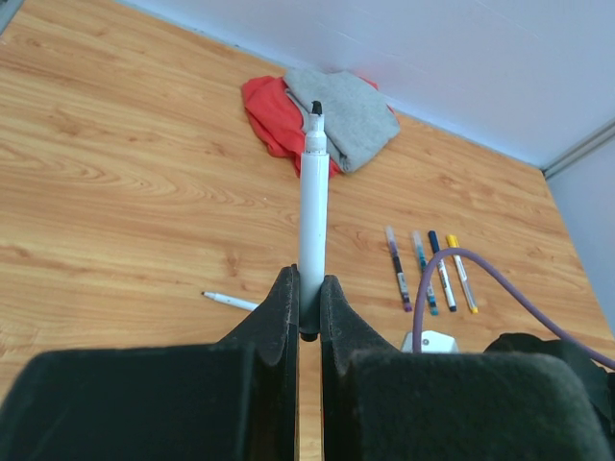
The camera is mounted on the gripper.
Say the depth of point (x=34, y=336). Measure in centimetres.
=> 33.9 centimetres
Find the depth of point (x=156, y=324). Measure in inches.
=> 15.3 inches
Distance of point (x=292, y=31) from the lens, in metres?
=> 0.669 metres
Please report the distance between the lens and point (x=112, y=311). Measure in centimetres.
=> 37.7 centimetres
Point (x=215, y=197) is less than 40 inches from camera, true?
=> Yep
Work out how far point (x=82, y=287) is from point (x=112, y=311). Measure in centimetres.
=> 3.9 centimetres
